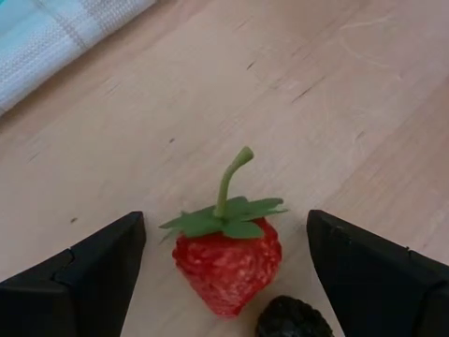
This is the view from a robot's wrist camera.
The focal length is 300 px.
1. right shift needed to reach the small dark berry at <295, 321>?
yes
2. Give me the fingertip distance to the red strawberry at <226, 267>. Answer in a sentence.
Right now, the red strawberry at <226, 267> is 0.027 metres from the gripper tips.
